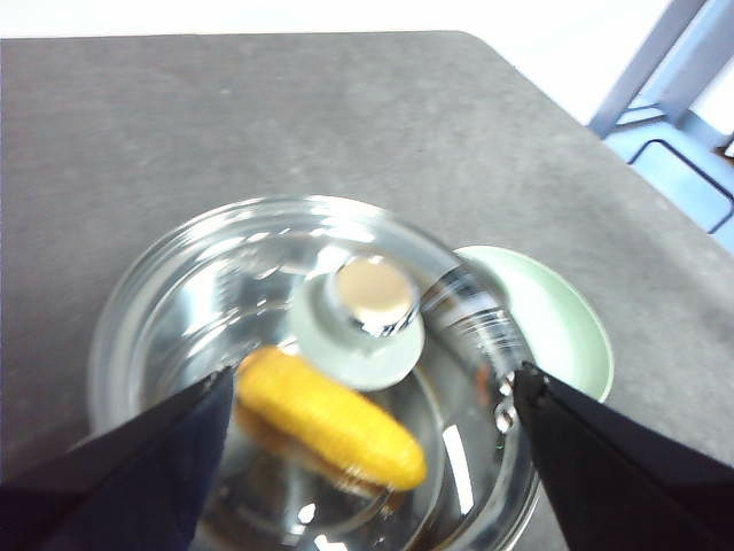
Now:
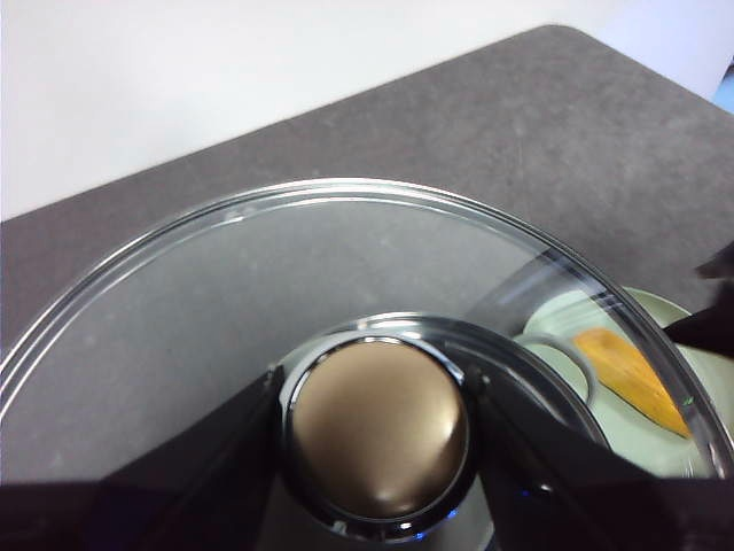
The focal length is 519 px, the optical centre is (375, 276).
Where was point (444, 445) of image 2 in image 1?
moved
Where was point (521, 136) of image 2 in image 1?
[432, 114]
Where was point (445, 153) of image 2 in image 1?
[362, 109]
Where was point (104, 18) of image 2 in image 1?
out of view
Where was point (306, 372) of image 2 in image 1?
moved
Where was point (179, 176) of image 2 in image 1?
[62, 55]
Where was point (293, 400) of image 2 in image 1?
moved
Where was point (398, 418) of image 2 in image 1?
moved
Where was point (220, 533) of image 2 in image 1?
on the gripper
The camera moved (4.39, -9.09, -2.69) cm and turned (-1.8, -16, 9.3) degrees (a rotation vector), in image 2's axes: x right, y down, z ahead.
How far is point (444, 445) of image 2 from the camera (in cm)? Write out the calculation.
Match in image 1: it moved, so can't triangulate
Estimated depth ~ 10.2 cm
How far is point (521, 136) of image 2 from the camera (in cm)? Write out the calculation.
Match in image 1: (432, 114)
Lens distortion: small
Without the rotation = (432, 114) rotated by (1.8, 16, -9.3) degrees = (557, 64)
Parallax in y = 64 - 136 = -72 px
Pixels from centre = 64 - 276 = -212 px
Depth = (focal length * move down - pixels from centre * move ahead) / parallax = (519 * (-9.09) - (-212) * (-2.69)) / (-72) = (-4717.71 - 570.28) / (-72) = -5287.99 / (-72) = 73.4 cm
